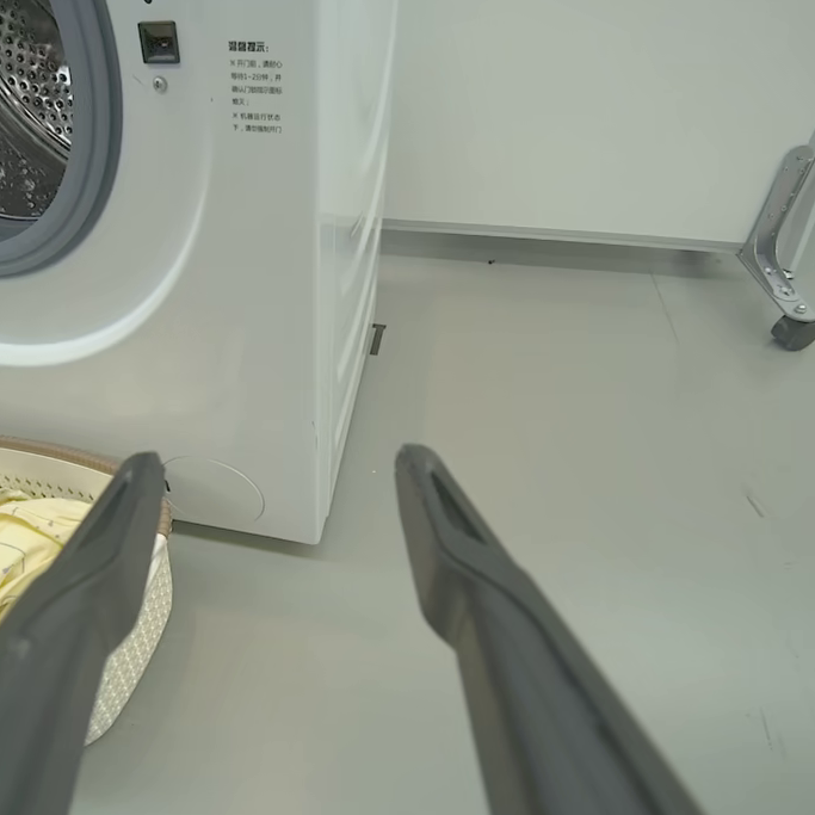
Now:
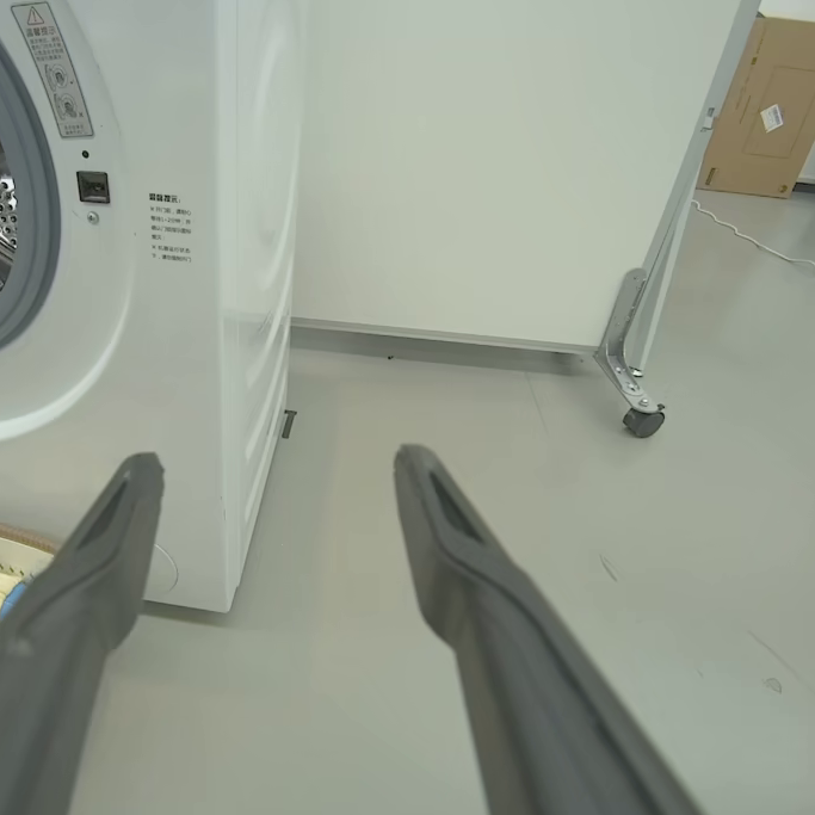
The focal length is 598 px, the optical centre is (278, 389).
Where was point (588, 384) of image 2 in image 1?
[728, 288]
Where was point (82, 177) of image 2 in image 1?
[145, 30]
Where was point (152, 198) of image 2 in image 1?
[232, 48]
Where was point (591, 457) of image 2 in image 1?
[733, 374]
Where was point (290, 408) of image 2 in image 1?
[379, 322]
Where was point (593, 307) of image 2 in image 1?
[744, 195]
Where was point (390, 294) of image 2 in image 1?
[495, 188]
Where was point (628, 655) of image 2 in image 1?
[782, 603]
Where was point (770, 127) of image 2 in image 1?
out of view
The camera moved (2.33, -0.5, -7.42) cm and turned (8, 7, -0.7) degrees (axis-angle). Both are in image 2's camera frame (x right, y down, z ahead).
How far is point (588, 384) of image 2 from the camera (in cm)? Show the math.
In image 1: (728, 288)
Lens distortion: too large to triangulate
Depth by eye ≈ 111.7 cm
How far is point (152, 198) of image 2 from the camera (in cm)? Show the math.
In image 1: (232, 48)
Lens distortion: small
Corrected for the turn = (232, 48) rotated by (-8, -7, 0.7) degrees = (166, 146)
Shift in y = 146 − 198 = -52 px
Pixels from centre = 146 − 389 = -243 px
Depth = (focal length × move down − pixels from centre × move ahead) ÷ shift = (598 × (-0.5) − (-243) × (-7.42)) ÷ (-52) = (-299 − 1803.06) ÷ (-52) = -2102.06 ÷ (-52) = 40.4 cm
